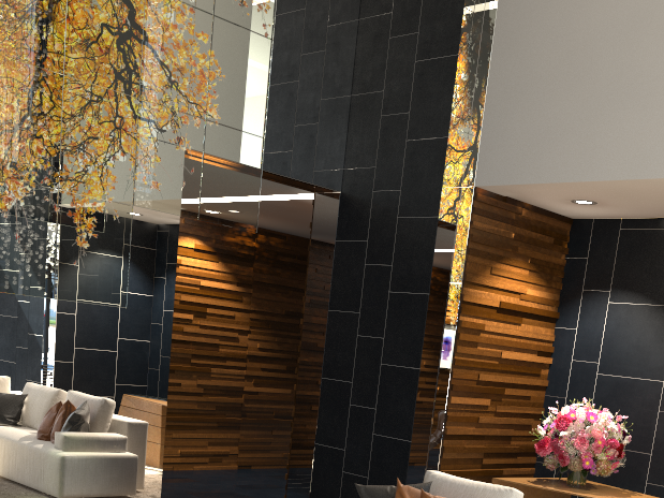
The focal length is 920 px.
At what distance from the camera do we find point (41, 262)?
5173mm

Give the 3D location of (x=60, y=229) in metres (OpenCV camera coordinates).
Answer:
(-1.45, -0.09, 5.26)

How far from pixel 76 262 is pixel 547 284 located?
3.94 meters

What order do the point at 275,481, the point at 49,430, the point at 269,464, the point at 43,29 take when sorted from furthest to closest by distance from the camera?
the point at 269,464 → the point at 275,481 → the point at 49,430 → the point at 43,29

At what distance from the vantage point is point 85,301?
5339 millimetres

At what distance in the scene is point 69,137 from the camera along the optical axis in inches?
210

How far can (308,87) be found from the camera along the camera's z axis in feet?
25.4

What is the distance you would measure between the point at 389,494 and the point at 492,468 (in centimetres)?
198

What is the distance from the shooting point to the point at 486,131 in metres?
7.02

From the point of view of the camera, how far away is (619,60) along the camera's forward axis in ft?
20.8

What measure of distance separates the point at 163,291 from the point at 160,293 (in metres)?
0.03

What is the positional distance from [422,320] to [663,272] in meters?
1.87

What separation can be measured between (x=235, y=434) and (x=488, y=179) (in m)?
5.25

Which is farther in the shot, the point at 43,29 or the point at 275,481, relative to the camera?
the point at 275,481

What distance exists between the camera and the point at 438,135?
24.1ft

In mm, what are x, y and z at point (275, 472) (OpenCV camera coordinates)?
(-700, 2599, 10932)

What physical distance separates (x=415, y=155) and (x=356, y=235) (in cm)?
79

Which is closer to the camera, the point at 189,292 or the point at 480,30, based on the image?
the point at 480,30

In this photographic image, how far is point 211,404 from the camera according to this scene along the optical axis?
10.7 metres

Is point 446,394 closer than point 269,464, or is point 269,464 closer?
point 446,394

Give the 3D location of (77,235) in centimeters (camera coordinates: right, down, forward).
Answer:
(-138, -6, 533)

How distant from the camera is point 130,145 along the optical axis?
5.58 metres

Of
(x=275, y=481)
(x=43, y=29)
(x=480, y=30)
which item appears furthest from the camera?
(x=275, y=481)
